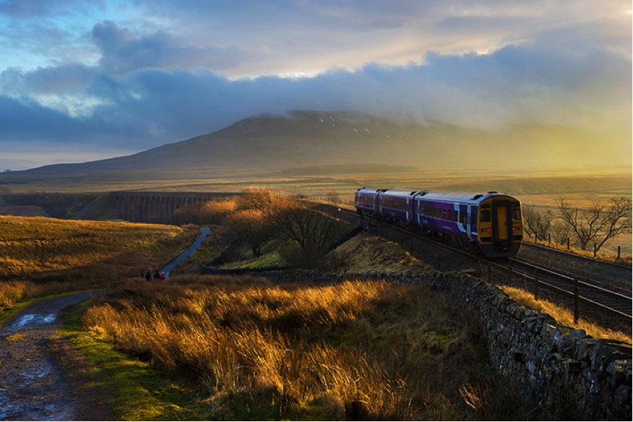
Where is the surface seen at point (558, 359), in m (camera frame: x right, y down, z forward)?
(3.88, 2.38, 6.93)

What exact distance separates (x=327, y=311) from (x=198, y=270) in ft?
120

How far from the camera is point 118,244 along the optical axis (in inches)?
2226

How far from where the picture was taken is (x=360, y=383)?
6.28m

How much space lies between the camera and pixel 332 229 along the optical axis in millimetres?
46500

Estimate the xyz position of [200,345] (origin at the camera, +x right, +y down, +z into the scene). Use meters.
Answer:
(-2.20, 2.56, 8.22)

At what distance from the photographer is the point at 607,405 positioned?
5590 mm

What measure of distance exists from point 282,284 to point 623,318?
15961 millimetres

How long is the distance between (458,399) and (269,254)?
44.7 m

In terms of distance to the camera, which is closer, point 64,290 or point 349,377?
point 349,377

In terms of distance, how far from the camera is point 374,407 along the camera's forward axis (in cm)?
561

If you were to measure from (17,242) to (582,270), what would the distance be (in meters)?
52.4

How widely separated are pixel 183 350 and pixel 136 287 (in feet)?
61.6

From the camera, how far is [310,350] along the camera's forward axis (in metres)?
9.47

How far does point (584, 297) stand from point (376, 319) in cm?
967

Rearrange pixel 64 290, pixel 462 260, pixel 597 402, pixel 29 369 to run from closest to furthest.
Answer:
pixel 597 402, pixel 29 369, pixel 462 260, pixel 64 290

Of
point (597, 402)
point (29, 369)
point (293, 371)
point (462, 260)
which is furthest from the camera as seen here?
point (462, 260)

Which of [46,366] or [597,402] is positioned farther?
[46,366]

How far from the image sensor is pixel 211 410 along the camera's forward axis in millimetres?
5805

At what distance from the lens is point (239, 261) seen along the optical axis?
56875 millimetres

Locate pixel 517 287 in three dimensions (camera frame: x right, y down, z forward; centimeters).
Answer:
(828, 317, 1783)

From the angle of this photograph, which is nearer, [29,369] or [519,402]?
[519,402]

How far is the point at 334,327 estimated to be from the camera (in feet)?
38.5
